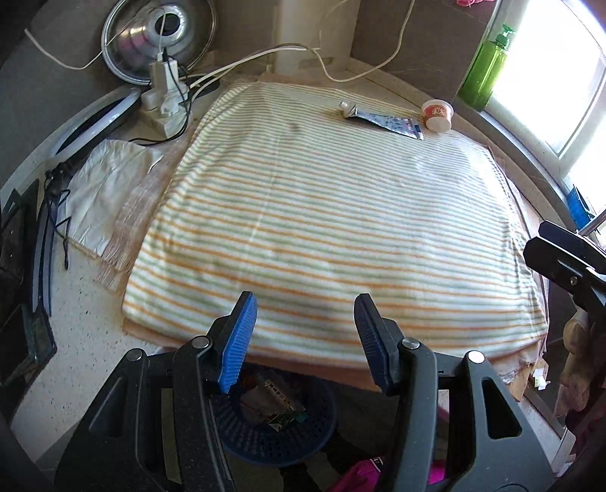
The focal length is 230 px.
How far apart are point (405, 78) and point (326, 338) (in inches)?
25.59

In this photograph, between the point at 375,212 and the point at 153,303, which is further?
the point at 375,212

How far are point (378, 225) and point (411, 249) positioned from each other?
45 mm

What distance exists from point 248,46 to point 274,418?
91.8 cm

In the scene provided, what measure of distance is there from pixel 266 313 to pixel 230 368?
12.1 cm

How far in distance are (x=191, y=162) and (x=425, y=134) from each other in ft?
1.351

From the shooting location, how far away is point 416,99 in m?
0.491

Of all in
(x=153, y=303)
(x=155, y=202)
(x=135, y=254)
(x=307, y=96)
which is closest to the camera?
(x=153, y=303)

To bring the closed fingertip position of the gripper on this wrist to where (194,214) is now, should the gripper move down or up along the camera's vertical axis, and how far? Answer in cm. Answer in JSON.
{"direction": "up", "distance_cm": 6.0}

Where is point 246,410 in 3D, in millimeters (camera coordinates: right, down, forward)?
(-148, 440, 468)

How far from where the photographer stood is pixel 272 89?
367mm

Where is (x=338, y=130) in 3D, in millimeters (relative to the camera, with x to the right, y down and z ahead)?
(52, -167, 330)

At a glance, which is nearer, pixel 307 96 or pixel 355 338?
pixel 355 338

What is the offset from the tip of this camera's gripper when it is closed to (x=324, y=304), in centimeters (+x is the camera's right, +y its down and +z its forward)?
(1.8, 2.2, 6.8)

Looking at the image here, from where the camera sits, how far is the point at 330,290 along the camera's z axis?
0.204 m

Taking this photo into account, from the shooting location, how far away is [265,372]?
50.2 centimetres

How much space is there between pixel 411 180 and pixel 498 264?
6.72 inches

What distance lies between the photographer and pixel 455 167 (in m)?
0.322

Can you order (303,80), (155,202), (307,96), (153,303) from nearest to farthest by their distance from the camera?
(153,303), (155,202), (307,96), (303,80)

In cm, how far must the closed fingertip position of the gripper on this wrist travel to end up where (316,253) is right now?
9.3

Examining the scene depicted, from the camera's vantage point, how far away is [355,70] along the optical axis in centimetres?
54.7

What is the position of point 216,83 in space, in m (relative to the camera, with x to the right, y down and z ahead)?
(-0.188, -0.333, 0.394)

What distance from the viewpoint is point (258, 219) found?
231 mm

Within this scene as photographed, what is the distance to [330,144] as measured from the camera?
0.308m

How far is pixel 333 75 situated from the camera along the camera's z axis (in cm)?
51.8

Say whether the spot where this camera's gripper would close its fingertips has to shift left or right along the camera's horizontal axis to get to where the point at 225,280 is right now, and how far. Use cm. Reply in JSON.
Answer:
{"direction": "left", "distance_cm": 7.0}
